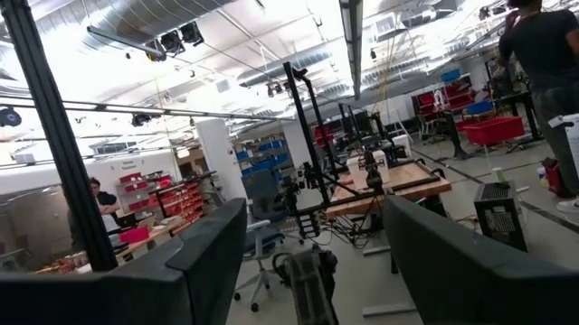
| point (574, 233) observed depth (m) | 2.31 |
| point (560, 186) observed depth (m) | 2.95 |
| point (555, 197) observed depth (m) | 2.98 |
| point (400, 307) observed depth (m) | 2.12 |
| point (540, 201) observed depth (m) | 2.99 |
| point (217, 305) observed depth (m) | 0.08 |
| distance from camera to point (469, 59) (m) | 5.35 |
